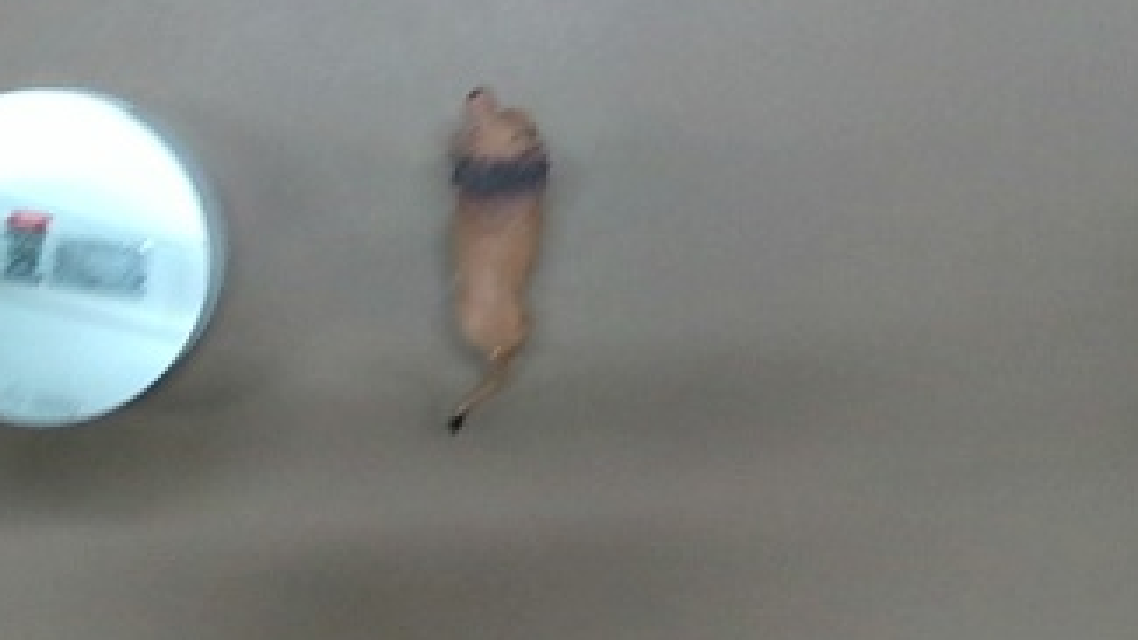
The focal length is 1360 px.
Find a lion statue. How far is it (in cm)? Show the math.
Position in the image: (491, 257)
Endpoints: (449, 258), (537, 258)
Apparent size = 537 − 449 = 88 px
Physical size ≈ 3.0 cm
Distance = focal length × physical size ÷ apparent size = 1360 × 3.0 ÷ 88 = 46.4 cm
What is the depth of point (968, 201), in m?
0.515
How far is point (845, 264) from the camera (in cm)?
51.6
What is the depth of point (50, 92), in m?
0.476
